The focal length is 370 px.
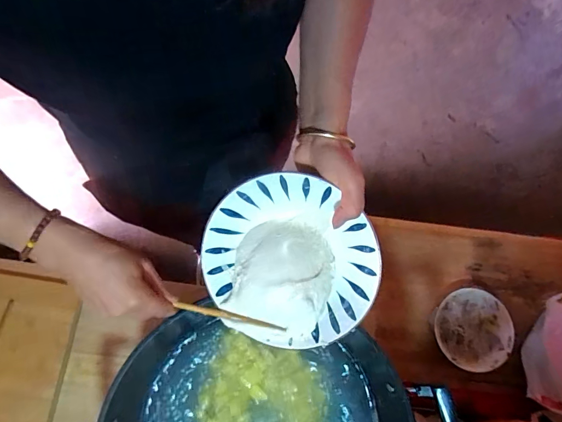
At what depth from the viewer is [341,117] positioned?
1.241ft

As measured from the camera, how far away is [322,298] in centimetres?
40.9

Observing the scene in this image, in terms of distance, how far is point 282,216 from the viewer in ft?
1.450

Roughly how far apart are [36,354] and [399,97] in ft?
5.449

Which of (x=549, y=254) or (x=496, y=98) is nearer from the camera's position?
(x=549, y=254)

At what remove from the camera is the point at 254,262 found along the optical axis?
1.364 ft

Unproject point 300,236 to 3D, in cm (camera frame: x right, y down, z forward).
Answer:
(2.2, 3.0, 42.9)

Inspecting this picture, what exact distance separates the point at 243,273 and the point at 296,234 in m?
0.075

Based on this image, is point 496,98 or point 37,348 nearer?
point 37,348

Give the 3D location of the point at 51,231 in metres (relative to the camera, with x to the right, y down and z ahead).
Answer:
(-0.214, 0.019, 0.346)

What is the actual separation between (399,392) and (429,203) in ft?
3.877

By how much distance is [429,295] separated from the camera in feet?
2.994

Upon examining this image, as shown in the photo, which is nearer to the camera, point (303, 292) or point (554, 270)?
point (303, 292)

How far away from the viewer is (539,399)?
788 millimetres

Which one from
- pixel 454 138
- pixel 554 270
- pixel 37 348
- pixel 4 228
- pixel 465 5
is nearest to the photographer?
pixel 4 228

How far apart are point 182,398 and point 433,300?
650 mm

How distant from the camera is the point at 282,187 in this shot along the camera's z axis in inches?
15.91

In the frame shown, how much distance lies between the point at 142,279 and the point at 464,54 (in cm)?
184.1

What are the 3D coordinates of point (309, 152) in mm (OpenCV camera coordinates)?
(30, -62, 390)

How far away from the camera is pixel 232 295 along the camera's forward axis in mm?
421

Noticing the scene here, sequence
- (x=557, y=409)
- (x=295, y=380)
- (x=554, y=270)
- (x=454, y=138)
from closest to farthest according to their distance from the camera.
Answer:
(x=295, y=380) → (x=557, y=409) → (x=554, y=270) → (x=454, y=138)

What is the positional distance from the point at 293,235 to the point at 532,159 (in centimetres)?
174.0

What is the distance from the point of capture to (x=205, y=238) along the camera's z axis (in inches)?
16.35
